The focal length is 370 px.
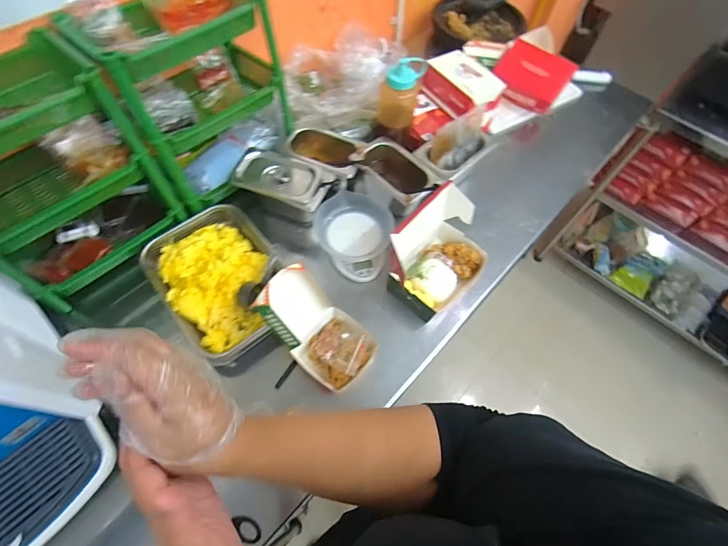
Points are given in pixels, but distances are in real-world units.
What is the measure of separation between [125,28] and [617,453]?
229.0cm

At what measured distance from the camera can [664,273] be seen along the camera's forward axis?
1.597 m

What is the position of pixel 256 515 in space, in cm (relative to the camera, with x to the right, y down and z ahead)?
(-20.8, 46.8, 71.9)

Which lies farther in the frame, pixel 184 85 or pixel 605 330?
pixel 605 330

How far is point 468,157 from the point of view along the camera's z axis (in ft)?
2.762

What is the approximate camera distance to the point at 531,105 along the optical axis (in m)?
1.006

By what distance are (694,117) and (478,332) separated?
1264 mm

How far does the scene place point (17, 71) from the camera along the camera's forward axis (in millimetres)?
586

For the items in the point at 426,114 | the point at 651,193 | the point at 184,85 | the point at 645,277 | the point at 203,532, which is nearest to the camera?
the point at 203,532

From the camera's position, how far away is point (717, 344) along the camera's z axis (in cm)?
149.3

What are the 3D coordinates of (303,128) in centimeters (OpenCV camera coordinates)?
(-13.8, -33.2, 85.6)

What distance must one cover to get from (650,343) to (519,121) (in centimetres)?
120.0

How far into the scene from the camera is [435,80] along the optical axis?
36.57 inches

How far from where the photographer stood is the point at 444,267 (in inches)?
28.56

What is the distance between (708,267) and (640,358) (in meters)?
0.455

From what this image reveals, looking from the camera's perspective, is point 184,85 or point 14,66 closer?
point 14,66

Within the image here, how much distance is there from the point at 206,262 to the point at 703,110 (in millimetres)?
1504

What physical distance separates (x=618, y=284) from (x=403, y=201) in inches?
50.91

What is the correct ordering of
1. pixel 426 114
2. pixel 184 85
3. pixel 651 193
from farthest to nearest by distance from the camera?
pixel 651 193 > pixel 426 114 > pixel 184 85

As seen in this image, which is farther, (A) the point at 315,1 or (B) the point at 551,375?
(B) the point at 551,375

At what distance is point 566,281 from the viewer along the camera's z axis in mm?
1744

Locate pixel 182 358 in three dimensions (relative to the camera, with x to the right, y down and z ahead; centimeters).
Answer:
(-15.3, 7.2, 31.3)

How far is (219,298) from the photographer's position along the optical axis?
0.676 meters
